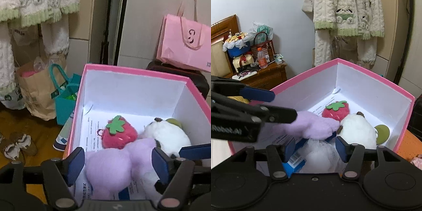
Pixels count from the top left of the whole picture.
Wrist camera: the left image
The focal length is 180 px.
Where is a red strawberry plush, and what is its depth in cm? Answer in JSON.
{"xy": [119, 133], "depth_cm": 28.8}
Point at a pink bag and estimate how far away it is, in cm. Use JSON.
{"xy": [187, 45], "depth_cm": 84.4}
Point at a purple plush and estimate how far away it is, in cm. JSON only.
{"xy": [114, 167], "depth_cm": 20.2}
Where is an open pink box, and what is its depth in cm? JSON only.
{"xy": [133, 70], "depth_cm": 31.8}
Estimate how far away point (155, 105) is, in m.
0.37
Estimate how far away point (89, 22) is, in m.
1.01
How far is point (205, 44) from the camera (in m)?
0.84
